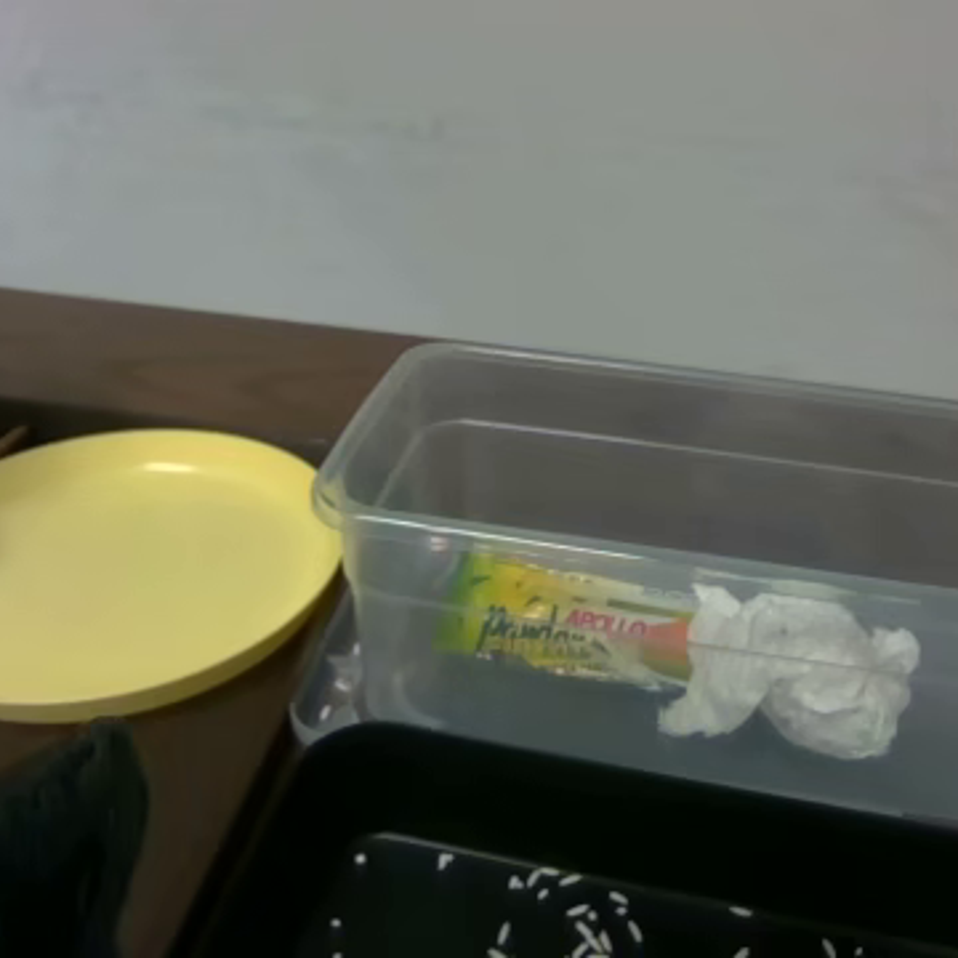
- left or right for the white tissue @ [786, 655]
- Right
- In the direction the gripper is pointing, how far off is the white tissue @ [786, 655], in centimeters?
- 14.1 centimeters
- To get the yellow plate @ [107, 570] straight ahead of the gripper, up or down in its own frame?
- Down
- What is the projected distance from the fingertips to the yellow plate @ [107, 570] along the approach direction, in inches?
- 9.5 inches
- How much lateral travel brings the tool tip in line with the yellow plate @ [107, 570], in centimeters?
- Left by 19.0 centimeters
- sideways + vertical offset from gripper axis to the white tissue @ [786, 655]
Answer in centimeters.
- Right by 6.9 centimeters; down by 8.5 centimeters
